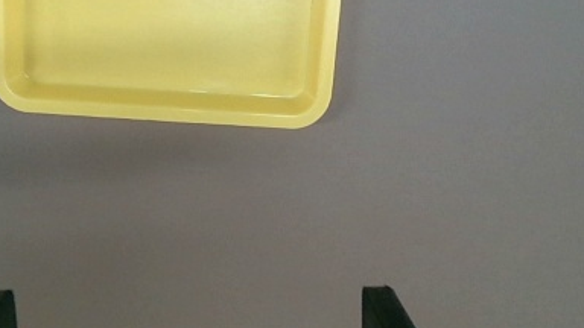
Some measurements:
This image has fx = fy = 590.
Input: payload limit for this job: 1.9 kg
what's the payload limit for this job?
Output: 1.9 kg
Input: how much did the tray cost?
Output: i can't tell the price from a photo.
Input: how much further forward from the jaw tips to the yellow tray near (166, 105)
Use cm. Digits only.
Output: 41.6
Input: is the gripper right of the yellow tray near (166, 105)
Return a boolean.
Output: true
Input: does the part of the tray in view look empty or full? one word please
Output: empty
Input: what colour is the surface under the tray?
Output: grey
